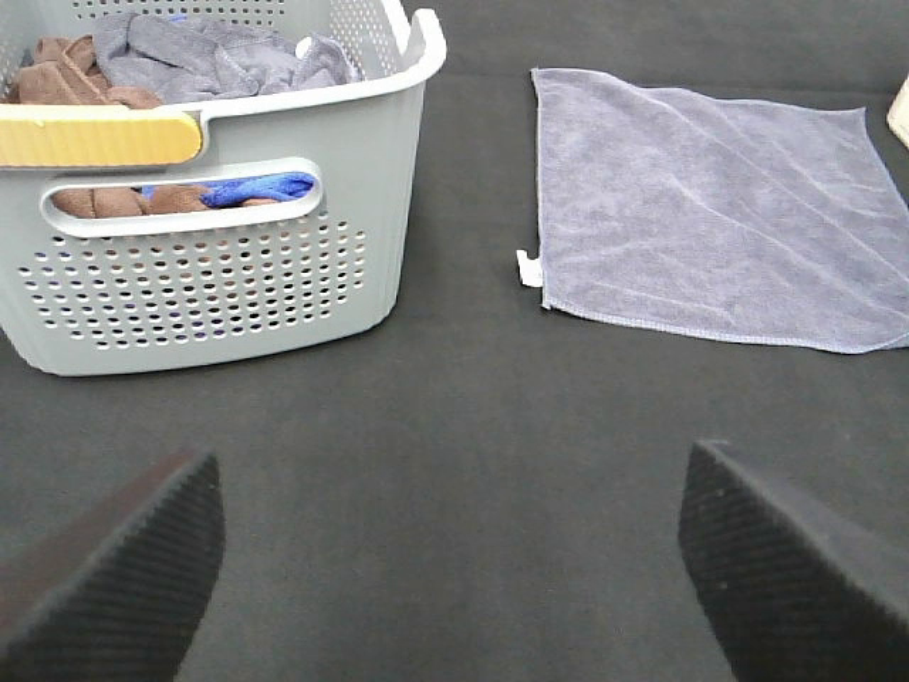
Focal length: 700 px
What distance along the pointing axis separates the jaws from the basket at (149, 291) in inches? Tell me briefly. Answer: 9.8 inches ahead.
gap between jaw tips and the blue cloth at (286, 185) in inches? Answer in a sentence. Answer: The blue cloth at (286, 185) is 14.0 inches away.
